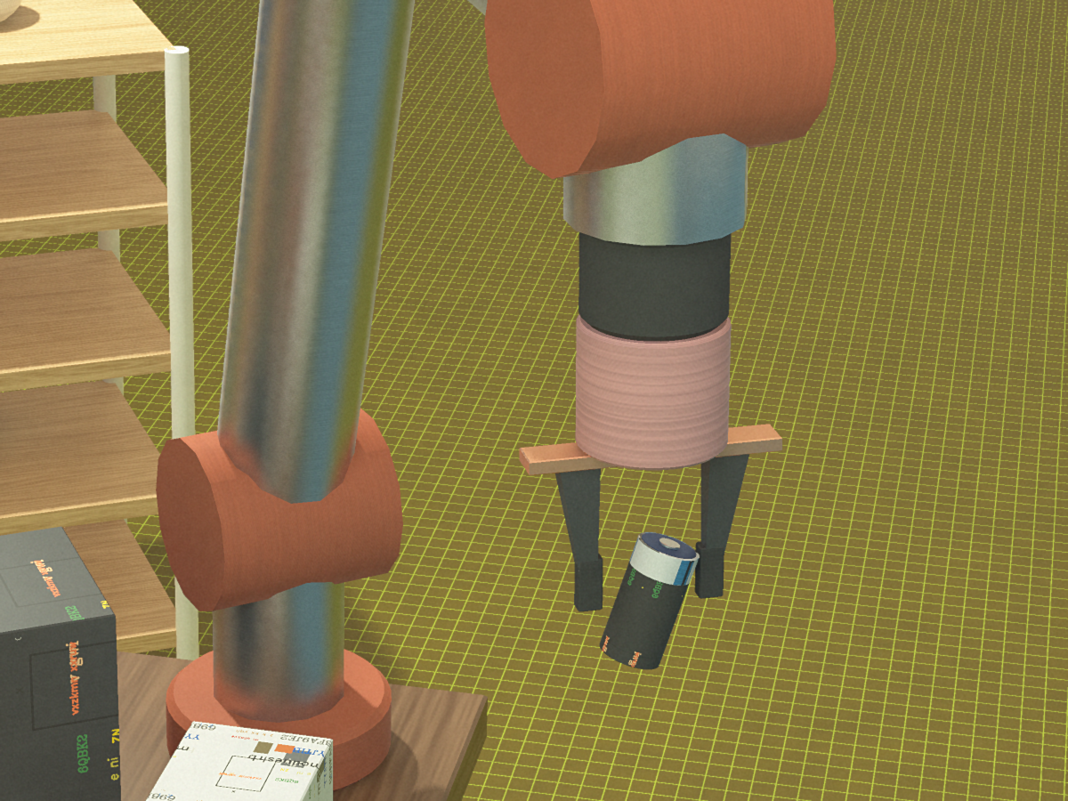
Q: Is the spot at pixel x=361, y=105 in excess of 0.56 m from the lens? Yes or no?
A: yes
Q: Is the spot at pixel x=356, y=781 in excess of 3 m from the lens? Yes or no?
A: no
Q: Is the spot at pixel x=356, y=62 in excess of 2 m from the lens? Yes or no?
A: no
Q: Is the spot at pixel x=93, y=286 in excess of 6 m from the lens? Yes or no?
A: no
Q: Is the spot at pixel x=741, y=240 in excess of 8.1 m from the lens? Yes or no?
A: no
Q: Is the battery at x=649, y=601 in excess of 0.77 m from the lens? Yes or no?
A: yes
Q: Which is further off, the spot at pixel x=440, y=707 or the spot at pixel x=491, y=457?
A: the spot at pixel x=491, y=457
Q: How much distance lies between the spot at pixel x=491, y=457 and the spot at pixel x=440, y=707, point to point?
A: 1.90 m
